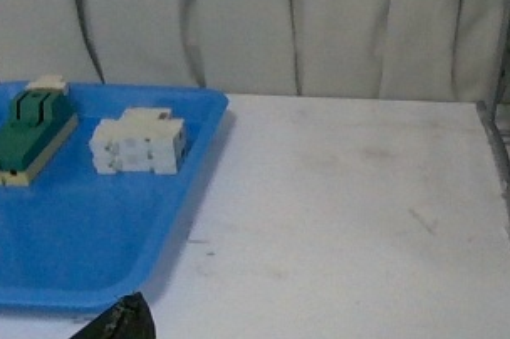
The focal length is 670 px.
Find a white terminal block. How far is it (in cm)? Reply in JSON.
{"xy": [145, 140], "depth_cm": 60.1}
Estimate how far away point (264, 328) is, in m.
0.453
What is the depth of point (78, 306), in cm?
42.9
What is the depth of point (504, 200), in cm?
59.2
